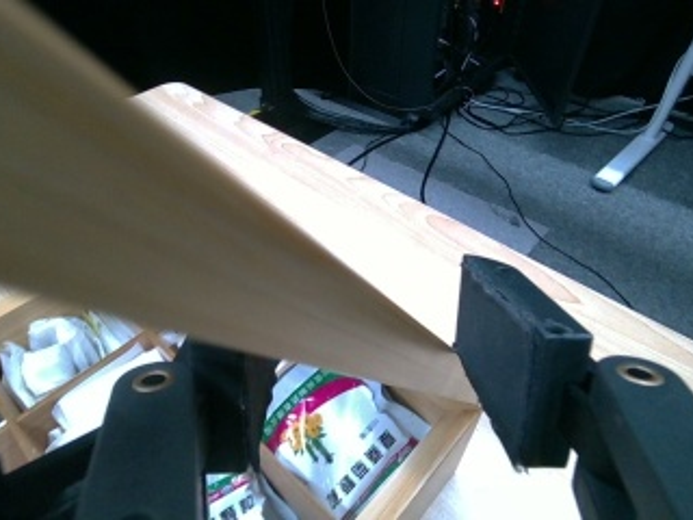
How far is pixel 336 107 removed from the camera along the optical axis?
175.1 cm

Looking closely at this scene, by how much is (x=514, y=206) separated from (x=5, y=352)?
4.617ft

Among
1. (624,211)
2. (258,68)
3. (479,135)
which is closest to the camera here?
(624,211)

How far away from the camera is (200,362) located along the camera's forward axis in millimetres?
70

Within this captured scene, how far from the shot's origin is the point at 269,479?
205 millimetres

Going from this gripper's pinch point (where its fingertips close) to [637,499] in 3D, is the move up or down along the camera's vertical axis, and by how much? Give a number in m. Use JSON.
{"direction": "down", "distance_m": 0.021}

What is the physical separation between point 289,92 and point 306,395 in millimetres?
1527

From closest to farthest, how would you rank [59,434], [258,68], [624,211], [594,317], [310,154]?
[59,434], [594,317], [310,154], [624,211], [258,68]

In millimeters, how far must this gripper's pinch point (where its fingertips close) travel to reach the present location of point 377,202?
324

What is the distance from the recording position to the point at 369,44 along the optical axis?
148.8cm

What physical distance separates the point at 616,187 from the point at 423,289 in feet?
4.67

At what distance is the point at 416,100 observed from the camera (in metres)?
1.60

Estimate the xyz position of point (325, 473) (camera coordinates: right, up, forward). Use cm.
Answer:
(-0.9, -9.6, 21.2)

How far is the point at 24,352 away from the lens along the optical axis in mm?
248

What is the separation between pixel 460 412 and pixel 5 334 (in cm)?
24.1

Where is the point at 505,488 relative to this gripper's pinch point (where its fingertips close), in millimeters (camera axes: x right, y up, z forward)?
(82, -118, 145)

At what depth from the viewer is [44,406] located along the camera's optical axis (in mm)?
209

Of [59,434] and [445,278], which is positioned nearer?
[59,434]

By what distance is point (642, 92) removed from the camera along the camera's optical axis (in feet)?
5.99

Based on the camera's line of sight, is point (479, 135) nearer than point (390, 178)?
No

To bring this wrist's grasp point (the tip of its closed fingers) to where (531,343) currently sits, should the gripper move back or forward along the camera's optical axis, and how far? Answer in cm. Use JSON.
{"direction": "back", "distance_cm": 3.8}

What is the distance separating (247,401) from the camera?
0.236 feet

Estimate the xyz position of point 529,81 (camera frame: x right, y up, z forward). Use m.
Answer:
(0.669, 0.655, 1.745)

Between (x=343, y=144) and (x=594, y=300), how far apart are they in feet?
4.62

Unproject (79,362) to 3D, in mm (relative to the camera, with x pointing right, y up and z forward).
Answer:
(-145, -56, 249)

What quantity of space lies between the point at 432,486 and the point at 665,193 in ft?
5.33

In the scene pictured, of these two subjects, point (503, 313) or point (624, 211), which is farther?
point (624, 211)
